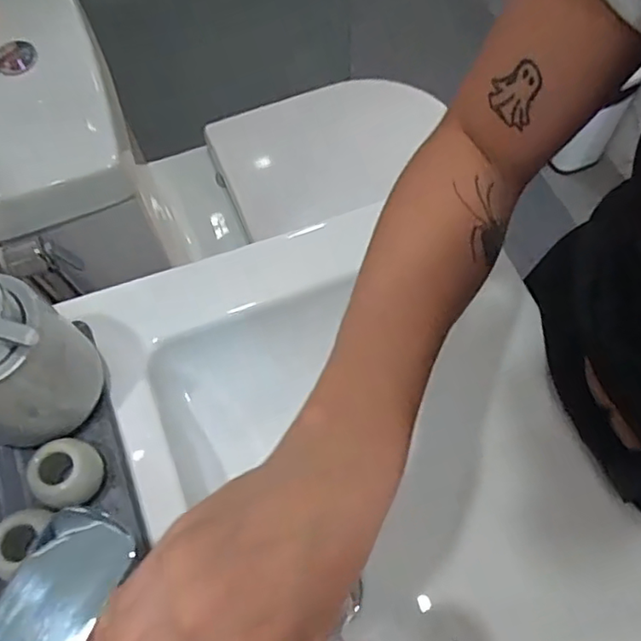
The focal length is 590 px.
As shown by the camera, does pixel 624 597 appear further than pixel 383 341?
Yes

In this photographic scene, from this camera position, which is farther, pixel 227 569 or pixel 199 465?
pixel 199 465

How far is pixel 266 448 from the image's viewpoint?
518 mm

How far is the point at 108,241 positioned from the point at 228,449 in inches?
12.41

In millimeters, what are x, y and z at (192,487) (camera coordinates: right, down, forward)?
(-108, 142, 504)

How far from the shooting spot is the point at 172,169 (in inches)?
45.14

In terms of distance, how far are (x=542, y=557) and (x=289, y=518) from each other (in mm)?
298

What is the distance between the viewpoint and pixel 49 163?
86.1cm

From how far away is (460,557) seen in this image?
0.451m

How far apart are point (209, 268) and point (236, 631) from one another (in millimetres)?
345

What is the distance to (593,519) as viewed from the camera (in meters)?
0.421

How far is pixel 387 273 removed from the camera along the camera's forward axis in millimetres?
296

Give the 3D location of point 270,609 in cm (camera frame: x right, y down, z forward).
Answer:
(-1.7, 10.1, 20.4)

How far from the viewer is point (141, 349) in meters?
0.472

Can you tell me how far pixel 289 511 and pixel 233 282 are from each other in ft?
1.007

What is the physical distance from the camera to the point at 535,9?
0.278m

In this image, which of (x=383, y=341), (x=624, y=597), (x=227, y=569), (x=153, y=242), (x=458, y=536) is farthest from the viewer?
(x=153, y=242)

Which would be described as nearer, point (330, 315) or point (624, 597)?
point (624, 597)

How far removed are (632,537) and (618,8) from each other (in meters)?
0.344

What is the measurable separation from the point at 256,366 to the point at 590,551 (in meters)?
0.297

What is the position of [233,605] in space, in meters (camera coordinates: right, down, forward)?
(-0.030, 0.098, 0.203)

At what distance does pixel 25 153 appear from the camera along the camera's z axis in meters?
0.819

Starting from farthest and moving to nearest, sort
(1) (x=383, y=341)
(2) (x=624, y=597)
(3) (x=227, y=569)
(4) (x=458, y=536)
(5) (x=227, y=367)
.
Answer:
(5) (x=227, y=367)
(4) (x=458, y=536)
(2) (x=624, y=597)
(1) (x=383, y=341)
(3) (x=227, y=569)
